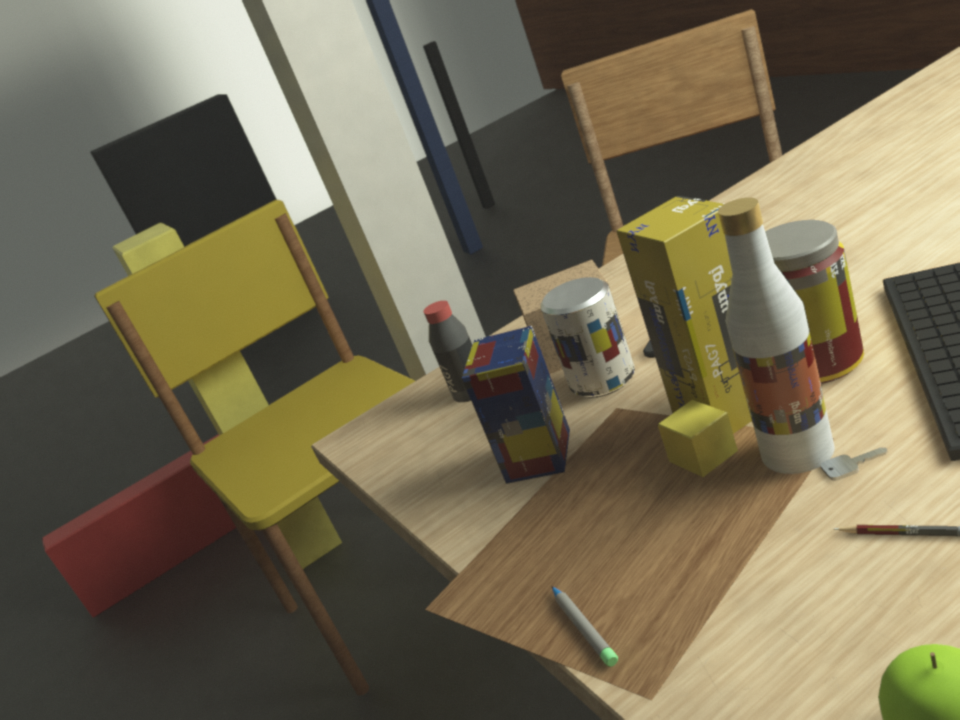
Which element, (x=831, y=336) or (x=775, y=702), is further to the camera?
(x=831, y=336)

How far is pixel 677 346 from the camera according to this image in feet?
2.71

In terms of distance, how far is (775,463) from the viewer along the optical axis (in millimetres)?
780

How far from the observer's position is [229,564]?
2424 millimetres

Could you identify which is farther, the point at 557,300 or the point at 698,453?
the point at 557,300

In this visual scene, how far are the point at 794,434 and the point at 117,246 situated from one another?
1632mm

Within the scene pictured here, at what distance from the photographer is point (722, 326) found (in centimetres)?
81.0

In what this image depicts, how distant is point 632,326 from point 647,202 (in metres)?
2.63

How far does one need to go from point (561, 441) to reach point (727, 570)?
0.24 metres

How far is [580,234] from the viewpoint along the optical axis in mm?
3578

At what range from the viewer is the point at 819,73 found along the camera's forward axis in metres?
4.26

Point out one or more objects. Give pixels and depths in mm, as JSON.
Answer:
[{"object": "can", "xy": [588, 337], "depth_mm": 952}, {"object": "key", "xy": [848, 464], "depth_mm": 757}]

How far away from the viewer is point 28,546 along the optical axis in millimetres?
2923

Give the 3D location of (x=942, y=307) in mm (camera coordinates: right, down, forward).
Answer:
(436, -49, 879)

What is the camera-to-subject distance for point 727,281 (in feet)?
2.62

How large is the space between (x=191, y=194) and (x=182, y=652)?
2.06 m

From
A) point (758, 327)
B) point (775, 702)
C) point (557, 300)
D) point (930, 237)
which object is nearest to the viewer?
point (775, 702)

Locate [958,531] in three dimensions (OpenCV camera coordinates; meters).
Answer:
(0.335, 0.120, 0.654)
